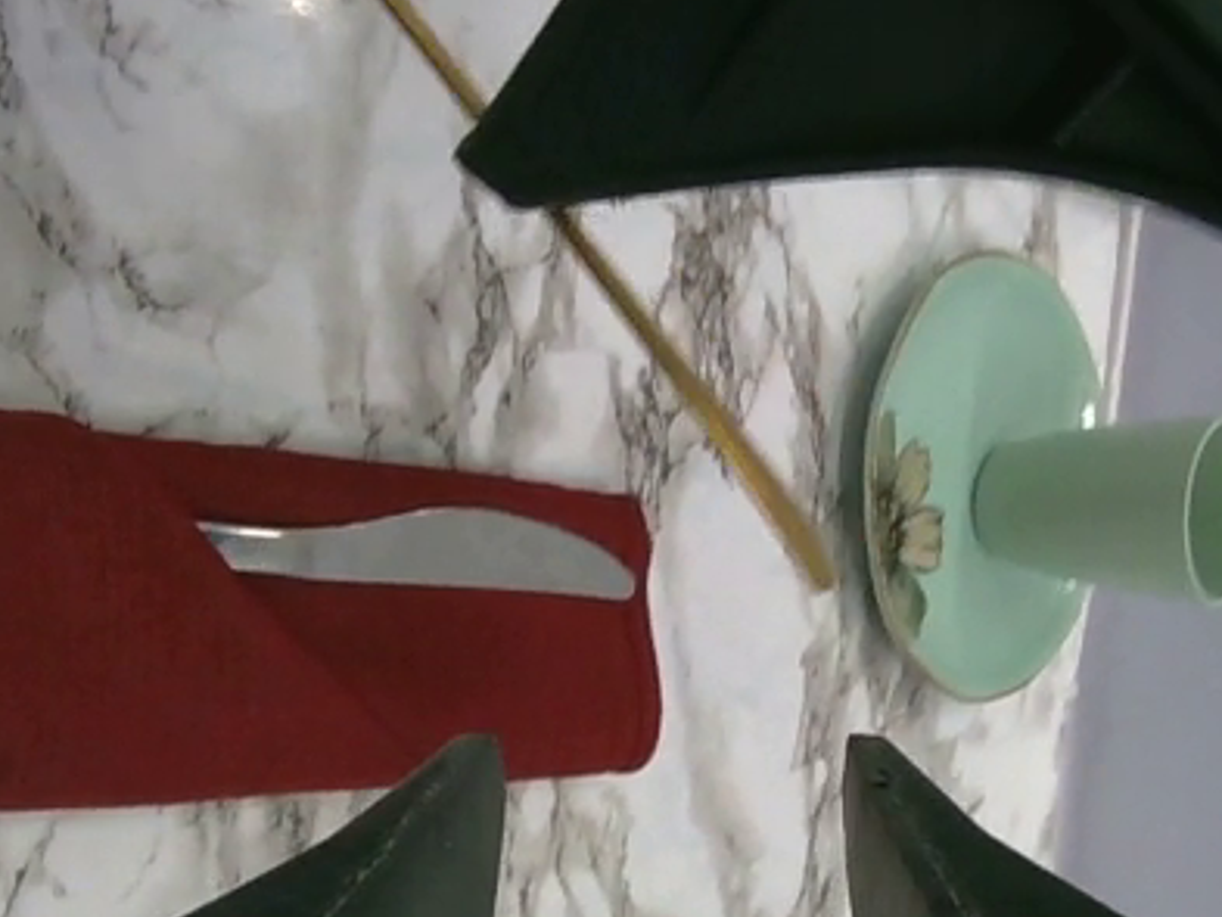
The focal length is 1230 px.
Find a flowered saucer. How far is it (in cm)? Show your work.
Location: (990, 365)
Edges: (963, 697), (990, 253)
Size in pixels = sqrt((990 - 963)**2 + (697 - 253)**2) = 445 px
True size ~ 19.5 cm
Distance from the camera = focal length * true size / size in pixels = 1230 * 19.5 / 445 = 53.9 cm
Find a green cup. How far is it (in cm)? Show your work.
Location: (1148, 511)
Edges: (1117, 427), (1117, 585)
Size in pixels = 585 - 427 = 158 px
True size ~ 6.6 cm
Distance from the camera = focal length * true size / size in pixels = 1230 * 6.6 / 158 = 51.4 cm
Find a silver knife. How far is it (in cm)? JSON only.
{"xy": [436, 545], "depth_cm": 34.2}
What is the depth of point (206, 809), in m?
0.32
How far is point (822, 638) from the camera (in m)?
0.50
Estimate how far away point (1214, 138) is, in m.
0.16
